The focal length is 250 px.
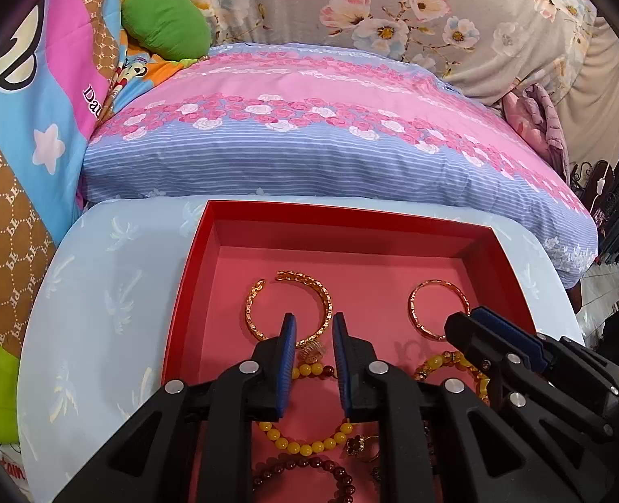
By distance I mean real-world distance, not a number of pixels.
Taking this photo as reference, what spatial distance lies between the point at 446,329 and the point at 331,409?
3.29 inches

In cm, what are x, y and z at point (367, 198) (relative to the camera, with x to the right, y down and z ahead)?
(6.3, -5.8, 26.4)

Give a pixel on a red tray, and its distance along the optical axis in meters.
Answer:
(192,275), 0.133 meters

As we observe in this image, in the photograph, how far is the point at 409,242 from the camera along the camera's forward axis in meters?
0.196

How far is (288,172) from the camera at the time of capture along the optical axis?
0.268 metres

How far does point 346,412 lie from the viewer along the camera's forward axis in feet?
0.213

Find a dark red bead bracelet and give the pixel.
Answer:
[314, 463]

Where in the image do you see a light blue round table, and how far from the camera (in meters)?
[103, 300], 0.150 meters

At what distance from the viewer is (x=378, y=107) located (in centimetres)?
37.1

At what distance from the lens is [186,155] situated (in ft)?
0.786

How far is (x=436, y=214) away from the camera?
256 millimetres

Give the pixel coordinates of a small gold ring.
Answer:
(309, 348)

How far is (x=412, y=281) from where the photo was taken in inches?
7.70

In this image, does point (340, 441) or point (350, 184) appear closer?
point (340, 441)

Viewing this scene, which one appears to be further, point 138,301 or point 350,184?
point 350,184

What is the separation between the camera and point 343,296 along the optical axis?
0.181 m

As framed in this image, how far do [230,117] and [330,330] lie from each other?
0.271 metres

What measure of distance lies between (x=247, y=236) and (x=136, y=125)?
0.881ft

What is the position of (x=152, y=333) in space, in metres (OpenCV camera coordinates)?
(-0.111, 0.058, 0.144)

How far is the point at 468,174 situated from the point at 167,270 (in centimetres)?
37.4

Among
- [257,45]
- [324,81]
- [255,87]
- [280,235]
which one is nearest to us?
[280,235]

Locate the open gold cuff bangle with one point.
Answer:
(326, 304)
